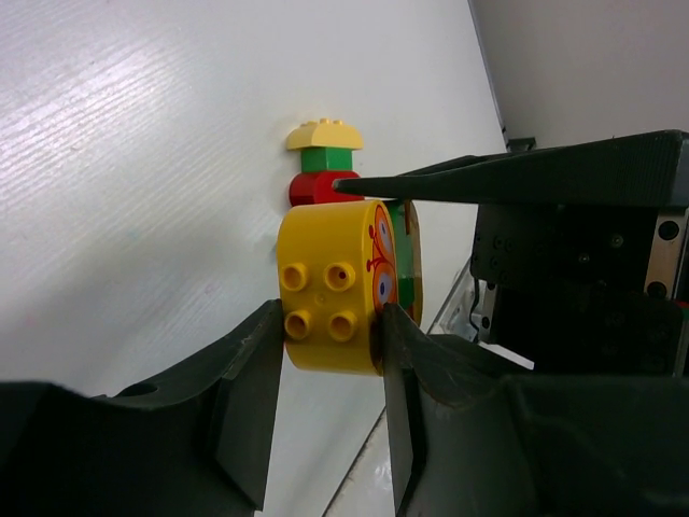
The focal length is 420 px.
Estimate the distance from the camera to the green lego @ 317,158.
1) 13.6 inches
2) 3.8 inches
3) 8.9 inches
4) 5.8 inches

1)

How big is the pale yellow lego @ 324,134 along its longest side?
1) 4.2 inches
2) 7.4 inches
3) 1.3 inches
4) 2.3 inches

4)

